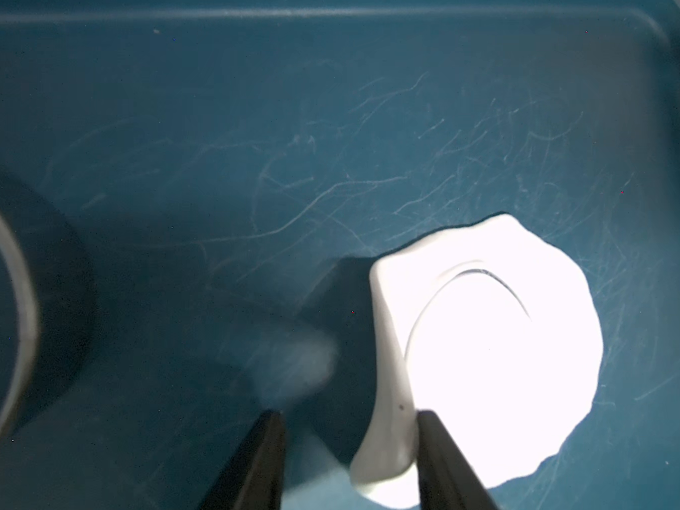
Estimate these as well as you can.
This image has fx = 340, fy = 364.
1. Please estimate the fingertips' distance from the blue tray @ (253,123). Reply in plain English.
The blue tray @ (253,123) sits 8.9 cm from the gripper's fingertips.
